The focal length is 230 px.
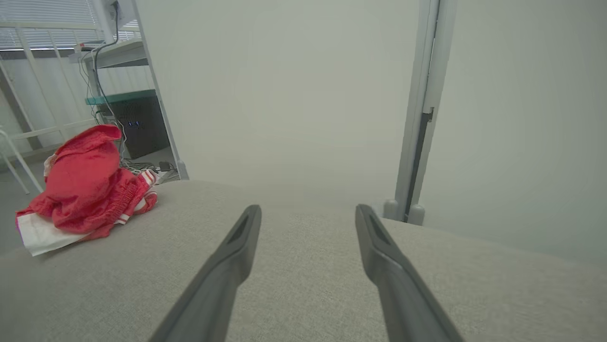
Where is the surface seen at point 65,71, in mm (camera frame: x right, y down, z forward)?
(-2293, -1135, 2131)

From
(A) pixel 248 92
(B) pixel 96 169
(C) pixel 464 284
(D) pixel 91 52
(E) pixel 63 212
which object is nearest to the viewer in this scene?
(C) pixel 464 284

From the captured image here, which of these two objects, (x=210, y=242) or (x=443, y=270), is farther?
(x=210, y=242)

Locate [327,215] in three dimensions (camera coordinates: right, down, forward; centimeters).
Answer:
(4.2, 4.5, 40.7)

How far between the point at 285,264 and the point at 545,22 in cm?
63.0

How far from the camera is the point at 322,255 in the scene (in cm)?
30.6

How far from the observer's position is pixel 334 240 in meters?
0.338

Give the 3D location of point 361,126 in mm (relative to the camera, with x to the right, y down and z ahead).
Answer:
(160, -177, 648)

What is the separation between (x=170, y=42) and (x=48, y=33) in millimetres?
2250

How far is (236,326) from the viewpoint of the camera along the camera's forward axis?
8.73 inches

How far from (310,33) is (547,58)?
20.27 inches

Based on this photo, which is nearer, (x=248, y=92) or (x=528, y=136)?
(x=528, y=136)

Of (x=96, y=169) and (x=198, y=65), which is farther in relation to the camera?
(x=198, y=65)

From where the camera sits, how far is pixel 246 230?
0.290 ft

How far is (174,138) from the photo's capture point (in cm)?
106.1

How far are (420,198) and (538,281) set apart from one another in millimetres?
399

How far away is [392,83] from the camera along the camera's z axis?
1.874ft

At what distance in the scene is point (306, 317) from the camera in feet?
0.745

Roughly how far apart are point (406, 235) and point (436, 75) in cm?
40.2

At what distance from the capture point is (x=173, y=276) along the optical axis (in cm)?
28.4

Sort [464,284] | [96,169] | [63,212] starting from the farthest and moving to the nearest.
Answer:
[96,169], [63,212], [464,284]

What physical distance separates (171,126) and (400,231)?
105.4cm

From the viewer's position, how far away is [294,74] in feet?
2.227
